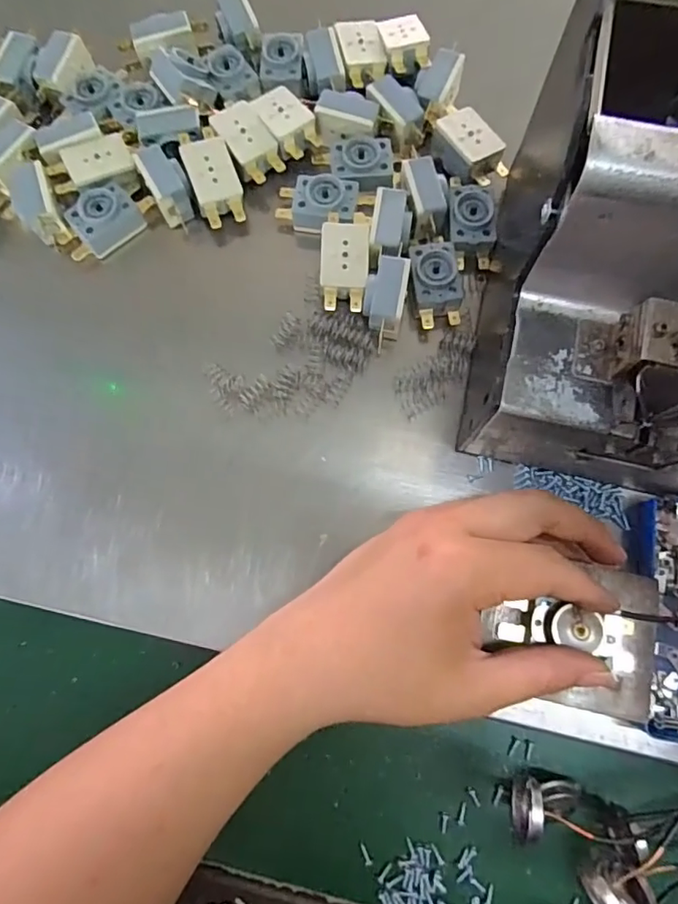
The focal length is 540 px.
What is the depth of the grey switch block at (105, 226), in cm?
32.1
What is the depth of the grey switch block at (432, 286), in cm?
30.5
